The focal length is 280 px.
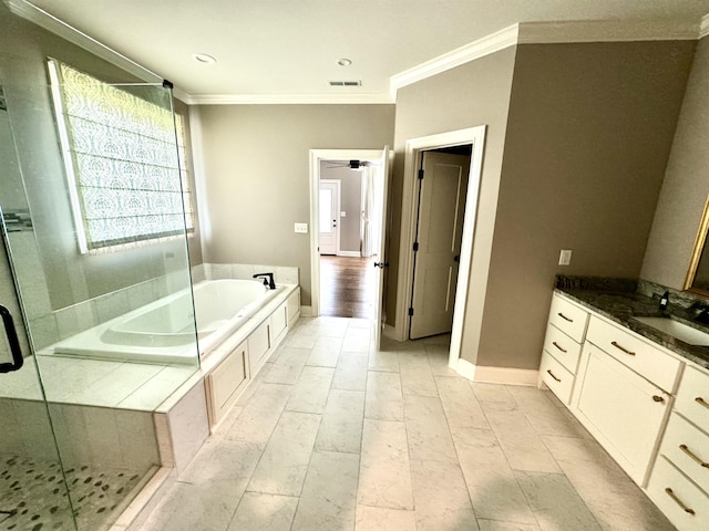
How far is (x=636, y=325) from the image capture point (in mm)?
1439

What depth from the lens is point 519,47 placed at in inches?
71.2

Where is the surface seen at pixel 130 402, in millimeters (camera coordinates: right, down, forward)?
(-1180, 720, 1448)

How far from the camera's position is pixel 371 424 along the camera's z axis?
184cm

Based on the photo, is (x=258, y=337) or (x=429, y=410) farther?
(x=258, y=337)

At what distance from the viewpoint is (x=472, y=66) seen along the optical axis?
2.05m

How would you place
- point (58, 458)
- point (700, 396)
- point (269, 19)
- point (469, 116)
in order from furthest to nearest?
point (469, 116) > point (269, 19) > point (58, 458) > point (700, 396)

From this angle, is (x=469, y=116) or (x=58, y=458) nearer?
(x=58, y=458)

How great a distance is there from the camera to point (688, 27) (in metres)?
1.67

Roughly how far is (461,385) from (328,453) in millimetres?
1232

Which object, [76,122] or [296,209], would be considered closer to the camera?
[76,122]

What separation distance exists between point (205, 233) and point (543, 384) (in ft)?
12.7

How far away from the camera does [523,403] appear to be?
6.84ft

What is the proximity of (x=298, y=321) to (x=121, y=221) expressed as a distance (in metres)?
1.98

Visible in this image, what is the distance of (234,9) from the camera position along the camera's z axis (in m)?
1.66

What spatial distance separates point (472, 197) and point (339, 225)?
5340 millimetres

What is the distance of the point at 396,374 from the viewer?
2387 millimetres

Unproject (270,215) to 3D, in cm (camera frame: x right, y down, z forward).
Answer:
(-102, -62, 336)

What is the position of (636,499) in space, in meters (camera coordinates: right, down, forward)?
(1.44, 1.20, 1.41)

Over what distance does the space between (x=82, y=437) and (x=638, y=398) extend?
2901mm

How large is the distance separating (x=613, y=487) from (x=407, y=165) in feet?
8.42

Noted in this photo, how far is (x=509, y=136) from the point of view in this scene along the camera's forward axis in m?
1.92

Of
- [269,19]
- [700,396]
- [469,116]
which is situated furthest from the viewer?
[469,116]
